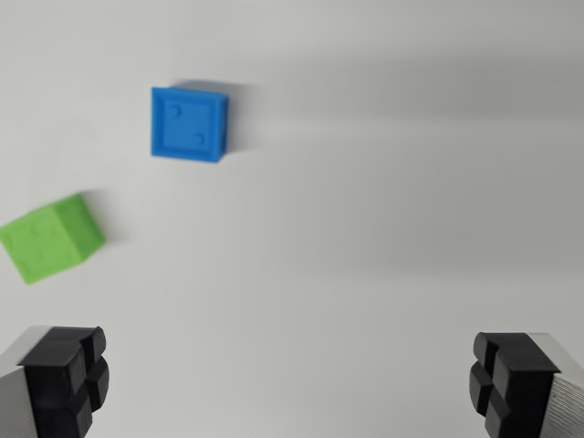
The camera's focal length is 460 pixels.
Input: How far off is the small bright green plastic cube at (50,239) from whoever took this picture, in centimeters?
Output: 38.8 centimeters
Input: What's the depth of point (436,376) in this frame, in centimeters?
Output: 48.6 centimeters
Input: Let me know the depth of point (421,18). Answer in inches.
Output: 15.7 inches
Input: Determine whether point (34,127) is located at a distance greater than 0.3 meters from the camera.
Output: yes
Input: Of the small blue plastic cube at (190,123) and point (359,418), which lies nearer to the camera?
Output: the small blue plastic cube at (190,123)
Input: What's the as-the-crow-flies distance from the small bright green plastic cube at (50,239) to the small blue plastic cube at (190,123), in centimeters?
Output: 15.3 centimeters
